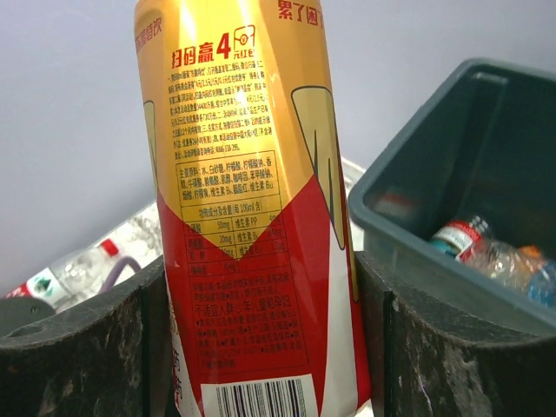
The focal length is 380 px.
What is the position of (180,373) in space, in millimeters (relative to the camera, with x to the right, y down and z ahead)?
(-27, 45, 103)

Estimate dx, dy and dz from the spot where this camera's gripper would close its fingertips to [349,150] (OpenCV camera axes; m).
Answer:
(0.154, -0.140, 0.638)

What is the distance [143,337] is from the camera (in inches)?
3.79

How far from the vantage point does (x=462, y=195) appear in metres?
0.52

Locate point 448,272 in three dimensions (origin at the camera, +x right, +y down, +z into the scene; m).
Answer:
(0.114, 0.043, 0.249)

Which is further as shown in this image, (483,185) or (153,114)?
(483,185)

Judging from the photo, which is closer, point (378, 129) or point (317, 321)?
point (317, 321)

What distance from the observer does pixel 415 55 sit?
54.9 cm

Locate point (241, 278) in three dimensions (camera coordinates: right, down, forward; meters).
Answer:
(-0.009, 0.018, 0.098)

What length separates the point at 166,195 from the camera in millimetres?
106

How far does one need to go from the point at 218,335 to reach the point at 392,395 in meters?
0.04

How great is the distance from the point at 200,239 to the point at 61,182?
654 millimetres

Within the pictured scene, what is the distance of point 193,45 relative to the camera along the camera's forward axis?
10.2 centimetres

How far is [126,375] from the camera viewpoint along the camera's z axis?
8.6 cm

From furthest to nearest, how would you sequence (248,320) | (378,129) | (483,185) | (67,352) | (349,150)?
1. (349,150)
2. (378,129)
3. (483,185)
4. (248,320)
5. (67,352)

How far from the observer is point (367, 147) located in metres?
0.74

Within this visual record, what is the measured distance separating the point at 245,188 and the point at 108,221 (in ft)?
2.43

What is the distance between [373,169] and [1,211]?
1.954 ft

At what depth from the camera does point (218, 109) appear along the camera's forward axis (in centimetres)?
10.0

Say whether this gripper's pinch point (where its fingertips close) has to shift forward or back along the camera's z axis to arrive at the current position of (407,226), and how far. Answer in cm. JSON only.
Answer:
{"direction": "forward", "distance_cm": 28.2}

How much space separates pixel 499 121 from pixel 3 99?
649mm

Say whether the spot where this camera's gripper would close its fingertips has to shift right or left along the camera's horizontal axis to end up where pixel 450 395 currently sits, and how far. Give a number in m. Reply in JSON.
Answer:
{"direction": "right", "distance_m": 0.032}

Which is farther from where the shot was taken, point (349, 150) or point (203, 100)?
point (349, 150)

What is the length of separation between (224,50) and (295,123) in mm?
27

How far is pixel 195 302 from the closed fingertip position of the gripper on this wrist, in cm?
5.3

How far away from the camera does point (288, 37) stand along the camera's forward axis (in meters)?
0.10

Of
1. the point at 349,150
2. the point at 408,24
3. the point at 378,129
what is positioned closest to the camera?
the point at 408,24
